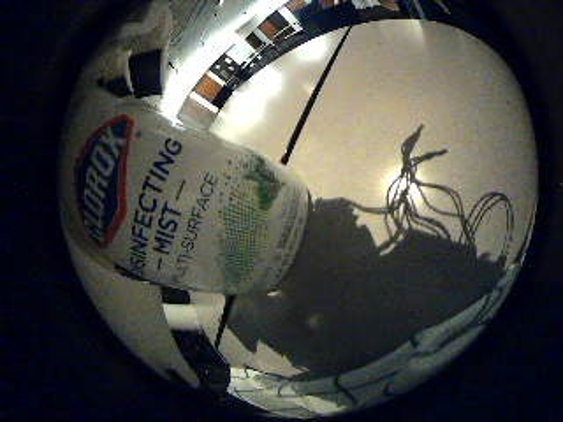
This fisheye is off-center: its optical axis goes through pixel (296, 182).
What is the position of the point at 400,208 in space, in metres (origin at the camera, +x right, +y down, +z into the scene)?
(0.065, 0.019, 0.070)

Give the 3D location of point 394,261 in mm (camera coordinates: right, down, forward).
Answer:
(58, 50, 59)

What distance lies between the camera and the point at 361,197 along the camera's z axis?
0.088 metres

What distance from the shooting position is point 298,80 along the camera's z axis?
22.3cm

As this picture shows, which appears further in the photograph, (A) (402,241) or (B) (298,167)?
(B) (298,167)

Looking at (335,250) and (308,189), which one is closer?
(335,250)

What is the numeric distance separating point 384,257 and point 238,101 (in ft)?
2.211

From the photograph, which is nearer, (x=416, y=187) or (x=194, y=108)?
(x=416, y=187)

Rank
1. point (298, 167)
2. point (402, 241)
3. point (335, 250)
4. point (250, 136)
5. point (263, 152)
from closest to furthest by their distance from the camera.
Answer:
point (402, 241), point (335, 250), point (298, 167), point (263, 152), point (250, 136)

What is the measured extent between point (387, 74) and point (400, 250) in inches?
7.12

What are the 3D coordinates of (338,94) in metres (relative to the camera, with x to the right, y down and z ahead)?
(0.051, -0.106, 0.145)

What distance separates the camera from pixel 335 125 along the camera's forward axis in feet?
0.423

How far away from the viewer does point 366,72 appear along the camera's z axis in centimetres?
13.1

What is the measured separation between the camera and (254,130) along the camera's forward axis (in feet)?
0.804

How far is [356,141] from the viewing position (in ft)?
0.353

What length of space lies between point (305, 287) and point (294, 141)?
5.99 inches

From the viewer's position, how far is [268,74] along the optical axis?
0.394 meters

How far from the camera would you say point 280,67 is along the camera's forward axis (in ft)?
1.150

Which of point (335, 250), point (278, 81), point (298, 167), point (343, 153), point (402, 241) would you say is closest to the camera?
point (402, 241)

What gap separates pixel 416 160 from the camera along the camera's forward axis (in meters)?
0.072

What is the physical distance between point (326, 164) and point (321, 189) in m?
0.023

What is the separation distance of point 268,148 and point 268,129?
4.7cm
